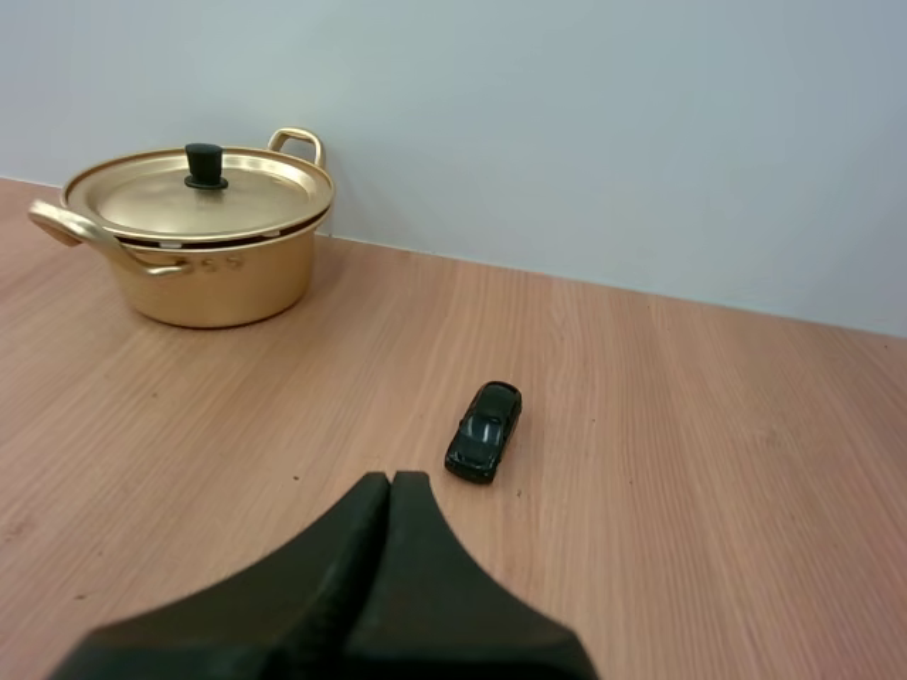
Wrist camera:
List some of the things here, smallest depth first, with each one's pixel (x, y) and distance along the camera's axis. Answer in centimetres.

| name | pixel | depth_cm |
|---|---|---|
| black toy car | [475, 454] | 27.9 |
| gold metal pot | [206, 235] | 31.1 |

